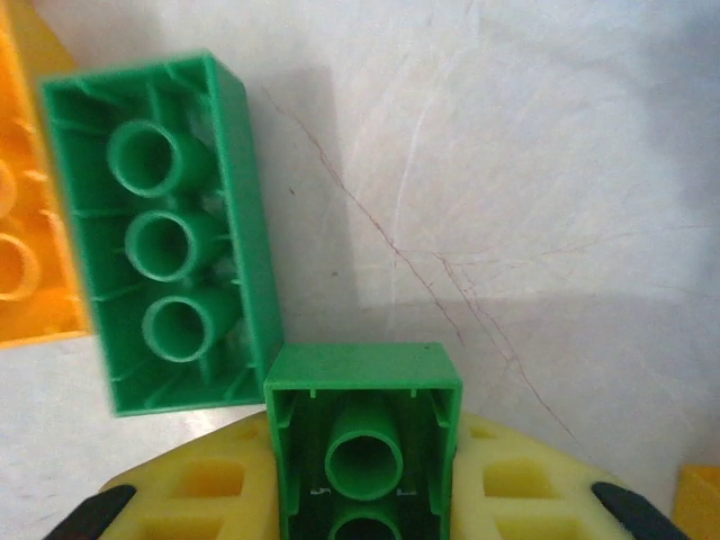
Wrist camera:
Checking: how far is the spot at <475, 116> from my camera right now? (in centimetres) A rough figure will do. Don't use digits.
ten centimetres
Along the viewing direction, how far away is the spot at <339, 308>? (in centimetres) A rough figure will do. Don't use digits.
ten centimetres
If I drew a straight line from the spot at <475, 116> to the spot at <345, 102>, how long would it be? (in centimetres) A rough figure will do. Don't use digits.
three centimetres
What depth would a depth sensor at the camera report for the spot at <602, 327>? (in centimetres) A rough figure will do. Don't use digits.
ten centimetres
